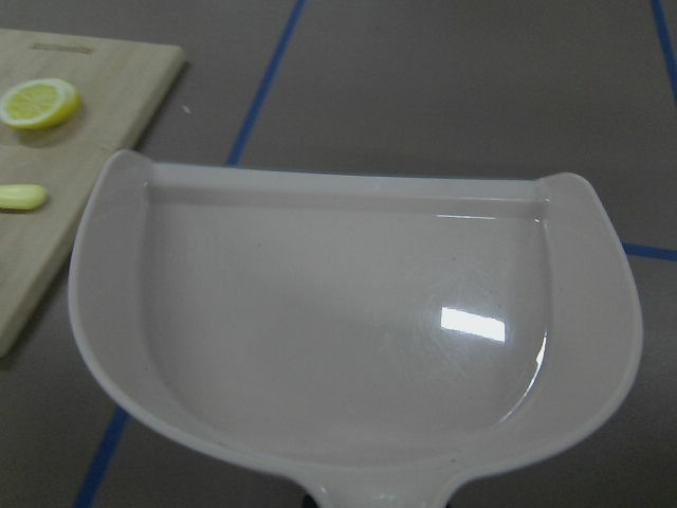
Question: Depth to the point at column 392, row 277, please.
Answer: 24.2 cm

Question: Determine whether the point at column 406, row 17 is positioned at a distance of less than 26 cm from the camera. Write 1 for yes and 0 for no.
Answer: 0

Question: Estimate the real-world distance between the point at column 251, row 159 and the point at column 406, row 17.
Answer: 25.6 cm

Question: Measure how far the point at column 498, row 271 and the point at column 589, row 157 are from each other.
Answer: 24.3 cm

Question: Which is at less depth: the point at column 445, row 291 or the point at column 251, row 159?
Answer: the point at column 445, row 291

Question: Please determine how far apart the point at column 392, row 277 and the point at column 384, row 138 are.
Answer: 23.5 cm

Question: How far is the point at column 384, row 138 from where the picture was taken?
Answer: 44.5 cm

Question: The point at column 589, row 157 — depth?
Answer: 42.8 cm

